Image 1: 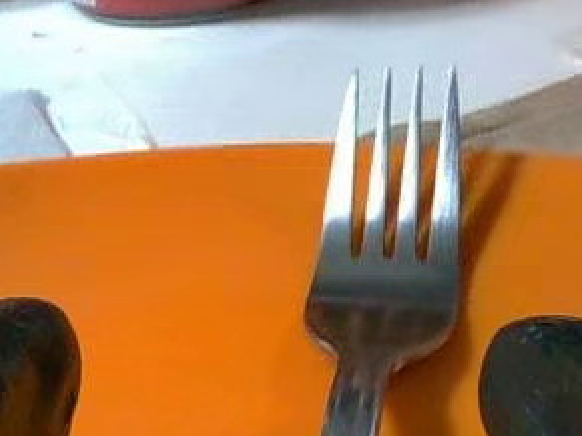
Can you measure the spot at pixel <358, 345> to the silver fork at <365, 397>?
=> 1.1 cm
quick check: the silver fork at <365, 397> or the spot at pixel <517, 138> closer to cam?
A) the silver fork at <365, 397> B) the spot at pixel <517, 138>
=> A
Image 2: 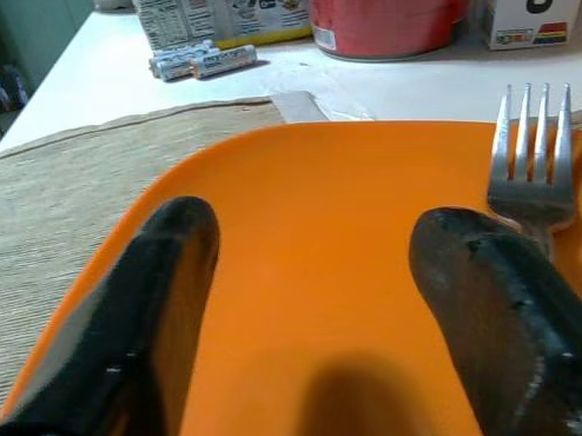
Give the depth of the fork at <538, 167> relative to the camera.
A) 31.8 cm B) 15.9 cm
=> B
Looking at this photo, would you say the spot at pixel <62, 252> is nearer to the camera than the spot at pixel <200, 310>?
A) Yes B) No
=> B
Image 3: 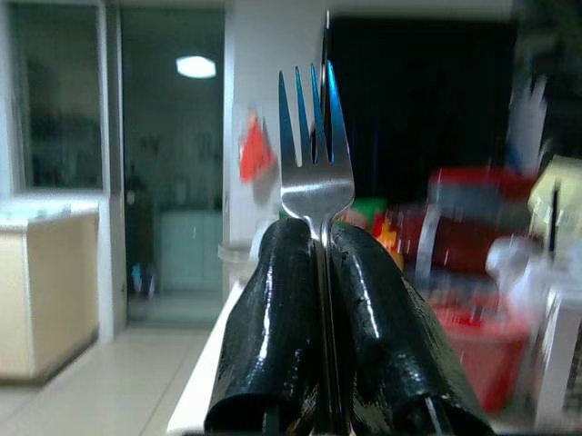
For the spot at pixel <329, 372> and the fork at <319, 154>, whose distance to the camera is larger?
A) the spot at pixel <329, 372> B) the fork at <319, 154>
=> B
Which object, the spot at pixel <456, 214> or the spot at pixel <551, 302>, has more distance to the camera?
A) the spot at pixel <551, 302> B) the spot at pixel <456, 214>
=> B
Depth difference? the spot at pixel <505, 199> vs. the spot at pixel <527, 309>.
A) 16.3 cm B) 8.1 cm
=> A
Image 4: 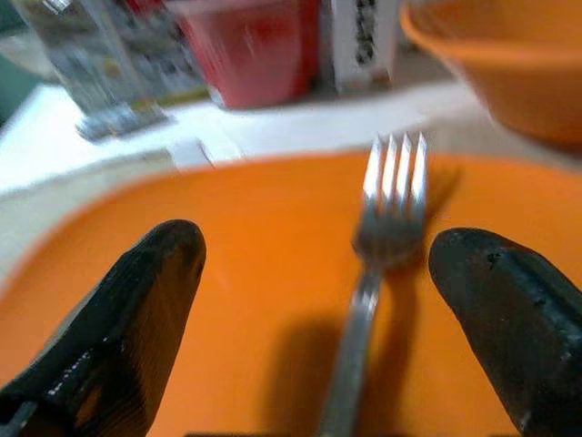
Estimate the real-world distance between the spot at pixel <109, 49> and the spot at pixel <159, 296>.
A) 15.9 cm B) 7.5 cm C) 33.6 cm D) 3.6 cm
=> C
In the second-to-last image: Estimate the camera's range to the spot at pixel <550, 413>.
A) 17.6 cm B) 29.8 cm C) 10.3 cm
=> B
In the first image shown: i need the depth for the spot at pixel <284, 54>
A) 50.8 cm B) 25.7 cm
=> B
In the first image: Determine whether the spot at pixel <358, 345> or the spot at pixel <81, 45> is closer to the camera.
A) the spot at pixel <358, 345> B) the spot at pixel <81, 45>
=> A
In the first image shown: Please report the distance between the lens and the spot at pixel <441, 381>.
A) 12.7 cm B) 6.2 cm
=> A
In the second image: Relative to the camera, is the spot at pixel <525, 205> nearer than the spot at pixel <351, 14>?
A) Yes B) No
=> A
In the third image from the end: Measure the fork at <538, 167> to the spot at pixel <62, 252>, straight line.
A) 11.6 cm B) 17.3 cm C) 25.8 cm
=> B
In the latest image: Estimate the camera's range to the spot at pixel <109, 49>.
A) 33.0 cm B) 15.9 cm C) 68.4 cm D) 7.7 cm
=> A
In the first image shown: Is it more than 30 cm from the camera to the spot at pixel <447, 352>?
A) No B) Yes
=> A
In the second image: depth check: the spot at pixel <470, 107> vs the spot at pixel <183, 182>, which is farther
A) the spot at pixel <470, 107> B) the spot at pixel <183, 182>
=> A
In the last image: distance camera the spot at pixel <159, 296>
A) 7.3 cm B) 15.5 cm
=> A
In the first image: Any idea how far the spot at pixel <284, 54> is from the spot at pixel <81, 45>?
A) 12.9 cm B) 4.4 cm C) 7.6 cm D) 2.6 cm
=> C
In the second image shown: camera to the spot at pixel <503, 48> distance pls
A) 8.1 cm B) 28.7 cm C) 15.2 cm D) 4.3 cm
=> B
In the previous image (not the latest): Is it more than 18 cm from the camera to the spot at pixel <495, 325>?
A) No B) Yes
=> B
